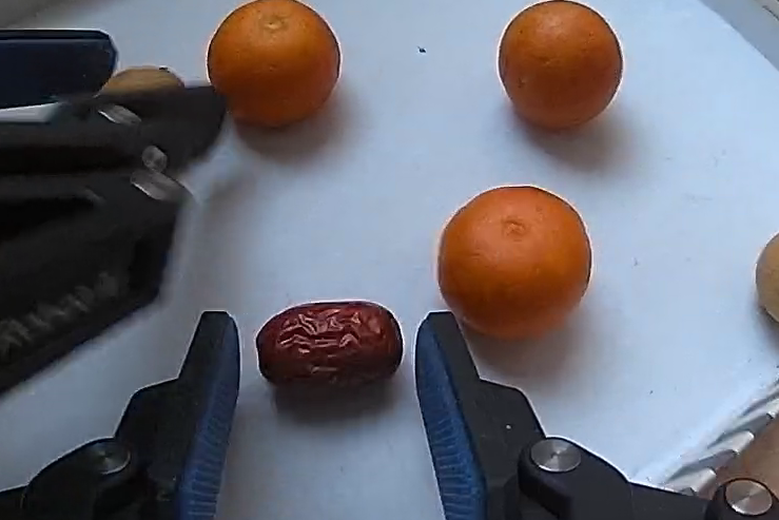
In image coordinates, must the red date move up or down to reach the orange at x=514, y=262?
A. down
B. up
B
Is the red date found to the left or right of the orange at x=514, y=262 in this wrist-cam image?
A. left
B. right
A
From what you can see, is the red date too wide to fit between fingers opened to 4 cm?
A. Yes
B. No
B
